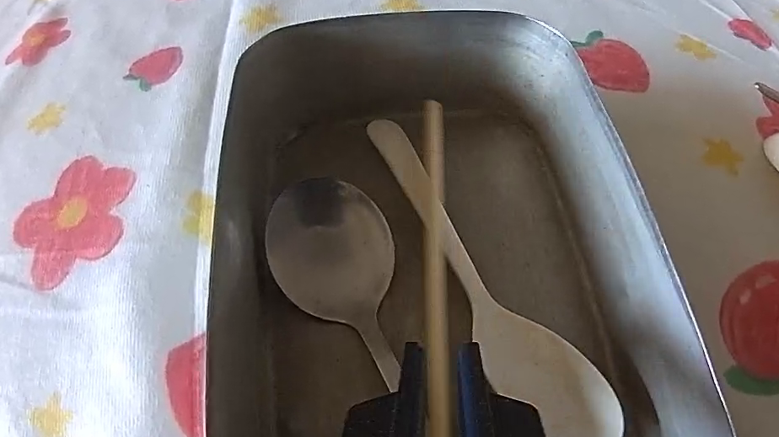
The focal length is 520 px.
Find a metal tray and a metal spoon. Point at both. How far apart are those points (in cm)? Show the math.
Metal tray: at (241, 127), depth ~ 16.2 cm
Metal spoon: at (330, 247), depth ~ 16.9 cm
Gap across the image ~ 5.0 cm
Depth gap = 16.9 - 16.2 = 0.7 cm
Total distance = sqrt(gap across the image**2 + depth gap**2) = sqrt(5.0**2 + 0.7**2) = 5.0 cm
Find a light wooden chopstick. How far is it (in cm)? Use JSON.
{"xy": [435, 247], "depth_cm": 18.5}
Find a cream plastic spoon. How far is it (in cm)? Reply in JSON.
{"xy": [527, 338], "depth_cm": 16.4}
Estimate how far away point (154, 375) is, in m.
0.16
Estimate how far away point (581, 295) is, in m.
0.18
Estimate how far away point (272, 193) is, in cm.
19.7
